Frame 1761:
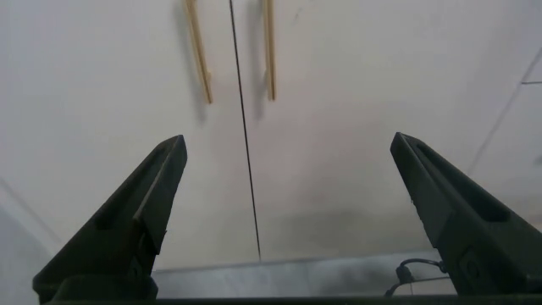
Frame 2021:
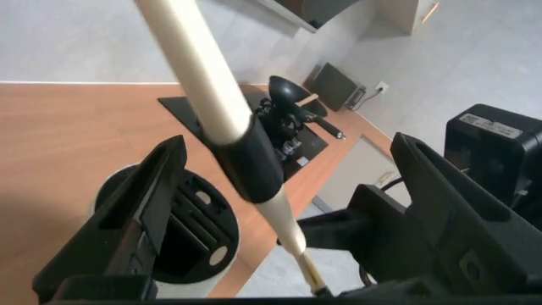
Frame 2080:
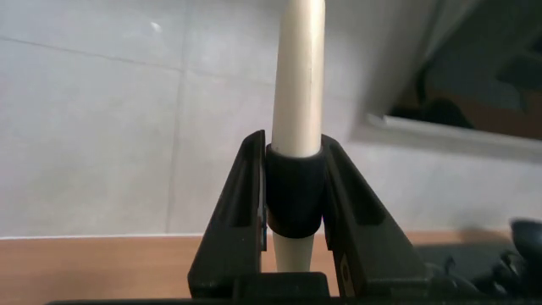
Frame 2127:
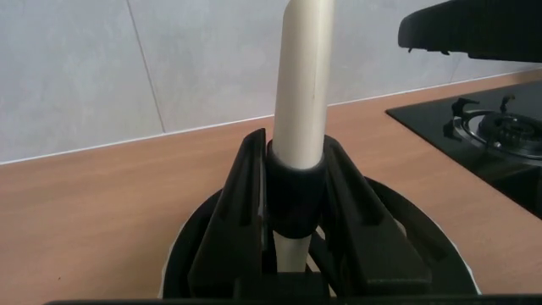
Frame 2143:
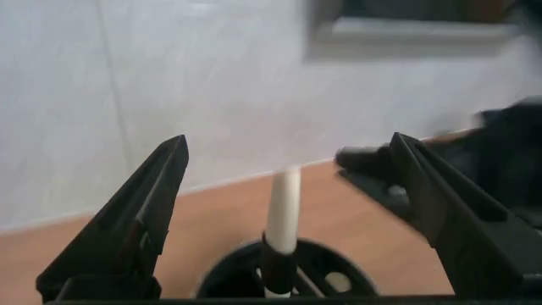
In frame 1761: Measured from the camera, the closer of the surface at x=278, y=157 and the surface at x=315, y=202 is the surface at x=278, y=157.
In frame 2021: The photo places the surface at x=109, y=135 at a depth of 569 mm.
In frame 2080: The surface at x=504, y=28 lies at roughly 518 mm from the camera.
